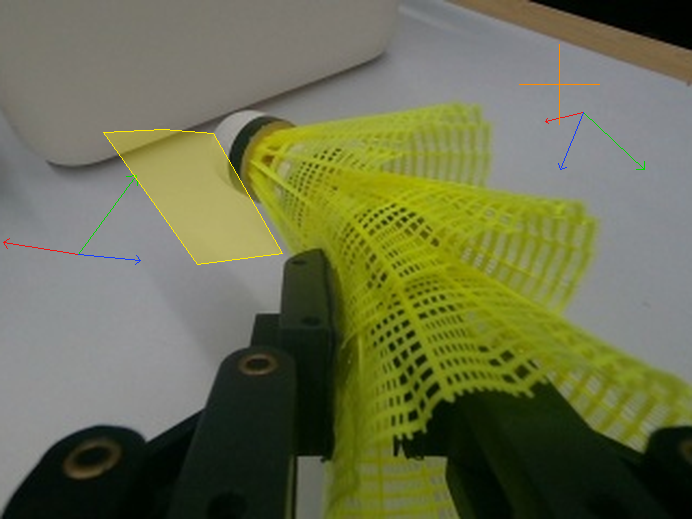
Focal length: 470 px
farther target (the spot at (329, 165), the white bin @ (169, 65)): white bin @ (169, 65)
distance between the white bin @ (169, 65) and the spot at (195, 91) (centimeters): 2.1
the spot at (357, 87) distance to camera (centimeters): 30.0
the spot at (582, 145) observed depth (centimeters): 25.9
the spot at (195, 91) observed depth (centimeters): 24.4
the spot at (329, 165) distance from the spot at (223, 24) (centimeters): 16.0
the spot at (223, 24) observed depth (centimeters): 23.0
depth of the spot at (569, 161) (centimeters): 25.0
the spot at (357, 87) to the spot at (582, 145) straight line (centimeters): 13.5
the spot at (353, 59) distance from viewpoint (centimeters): 30.0
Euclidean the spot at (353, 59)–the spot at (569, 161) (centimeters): 14.4
